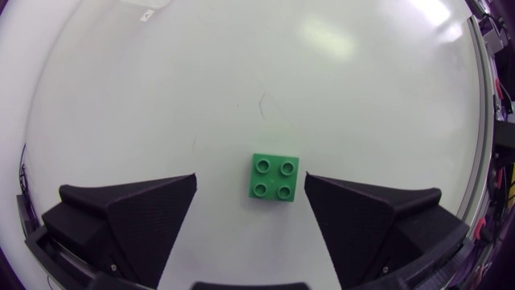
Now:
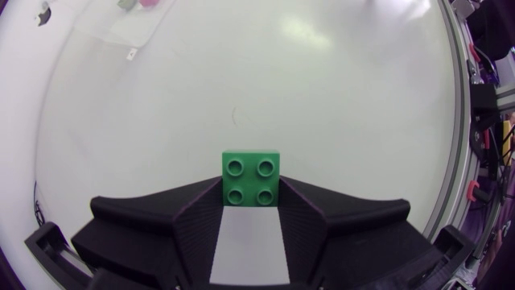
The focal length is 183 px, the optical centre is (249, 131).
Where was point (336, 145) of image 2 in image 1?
[372, 160]
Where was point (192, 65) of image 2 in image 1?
[218, 36]
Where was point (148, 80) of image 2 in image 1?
[161, 46]
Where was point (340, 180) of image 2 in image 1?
hidden
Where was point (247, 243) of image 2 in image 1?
[248, 260]
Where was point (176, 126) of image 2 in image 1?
[185, 105]
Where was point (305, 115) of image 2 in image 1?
[345, 119]
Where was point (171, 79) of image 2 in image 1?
[189, 48]
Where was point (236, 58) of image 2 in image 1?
[274, 37]
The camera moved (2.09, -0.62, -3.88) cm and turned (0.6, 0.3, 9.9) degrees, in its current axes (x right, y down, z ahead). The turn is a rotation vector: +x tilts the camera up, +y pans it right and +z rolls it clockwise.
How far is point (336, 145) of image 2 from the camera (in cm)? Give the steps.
Match in image 1: (372, 160)
Lens distortion: too large to triangulate
Depth by eye ~ 17.1 cm
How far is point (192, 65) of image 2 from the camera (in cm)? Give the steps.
Match in image 1: (218, 36)
Lens distortion: too large to triangulate
Depth by eye ~ 19.6 cm
